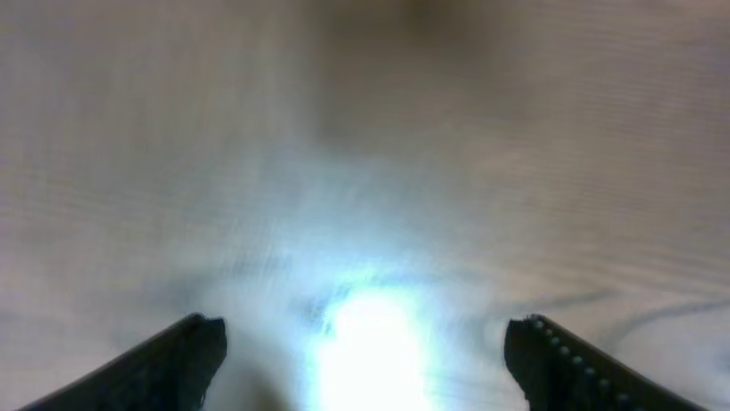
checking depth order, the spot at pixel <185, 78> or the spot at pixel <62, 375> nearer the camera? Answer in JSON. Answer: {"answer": "spot at pixel <185, 78>"}
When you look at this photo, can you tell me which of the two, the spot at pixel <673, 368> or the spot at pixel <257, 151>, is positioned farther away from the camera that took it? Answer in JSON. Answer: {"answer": "spot at pixel <673, 368>"}
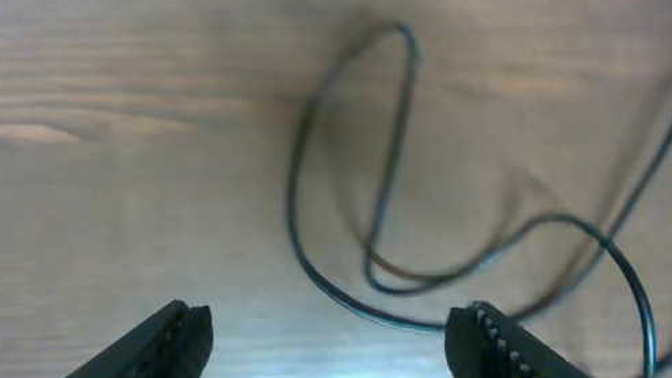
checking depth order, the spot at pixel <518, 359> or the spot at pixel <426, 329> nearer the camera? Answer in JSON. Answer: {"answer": "spot at pixel <518, 359>"}
